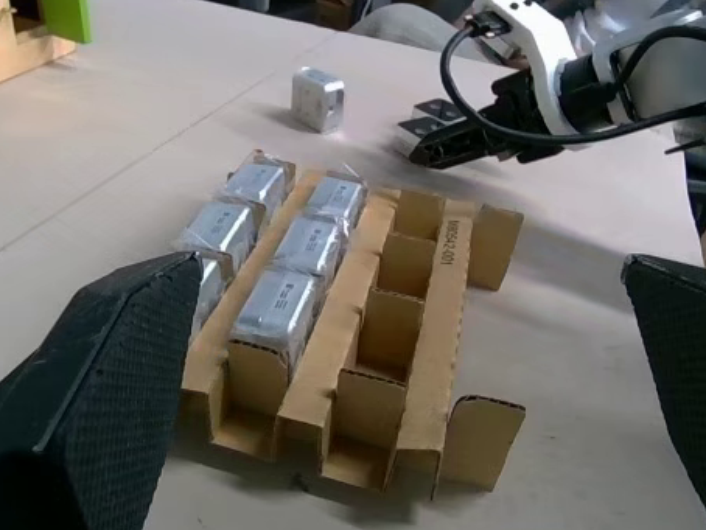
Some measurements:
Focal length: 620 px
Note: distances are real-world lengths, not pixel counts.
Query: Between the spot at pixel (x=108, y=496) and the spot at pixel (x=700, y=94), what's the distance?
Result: around 34.2 cm
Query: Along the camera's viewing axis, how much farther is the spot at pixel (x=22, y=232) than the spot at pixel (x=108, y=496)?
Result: around 28.3 cm
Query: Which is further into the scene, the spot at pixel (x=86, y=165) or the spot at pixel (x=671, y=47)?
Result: the spot at pixel (x=86, y=165)
